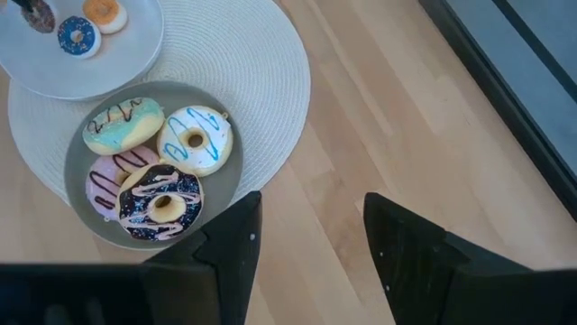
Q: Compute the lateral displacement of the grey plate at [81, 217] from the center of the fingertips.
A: Maybe 0.227 meters to the left.
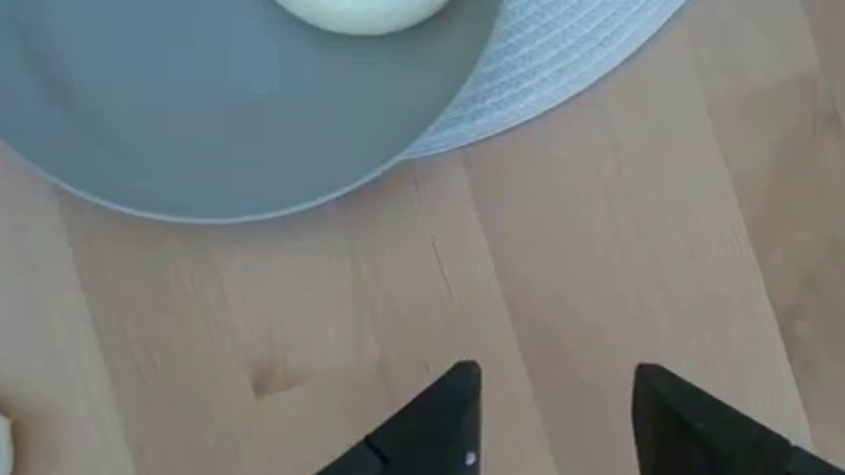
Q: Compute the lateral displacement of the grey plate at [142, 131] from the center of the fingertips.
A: Maybe 0.132 meters to the left.
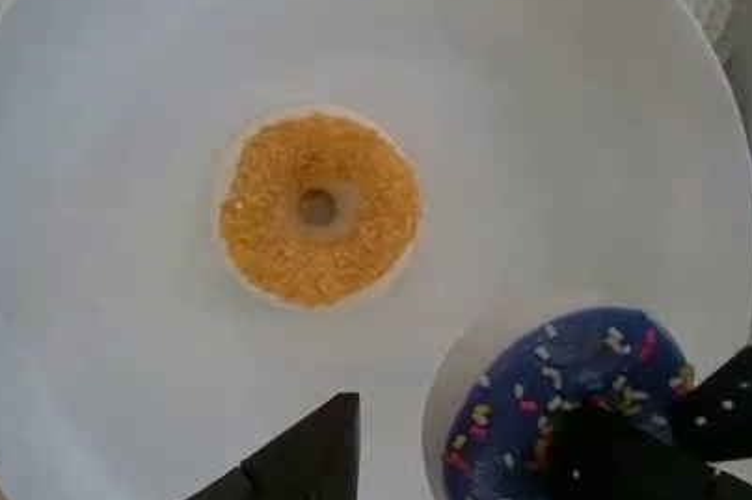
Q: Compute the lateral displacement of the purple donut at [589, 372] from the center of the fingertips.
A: Maybe 0.023 meters to the right.
